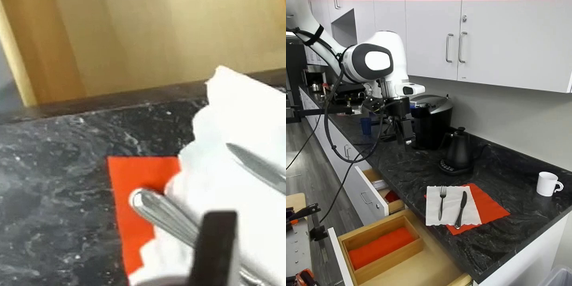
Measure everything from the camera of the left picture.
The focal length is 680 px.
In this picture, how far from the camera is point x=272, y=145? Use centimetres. 43 centimetres
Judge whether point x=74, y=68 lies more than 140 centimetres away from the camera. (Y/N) N
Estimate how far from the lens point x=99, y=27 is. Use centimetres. 61 centimetres
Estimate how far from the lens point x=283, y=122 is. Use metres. 0.42 metres
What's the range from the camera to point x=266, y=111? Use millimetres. 422 millimetres
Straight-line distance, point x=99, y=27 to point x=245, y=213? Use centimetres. 23 centimetres
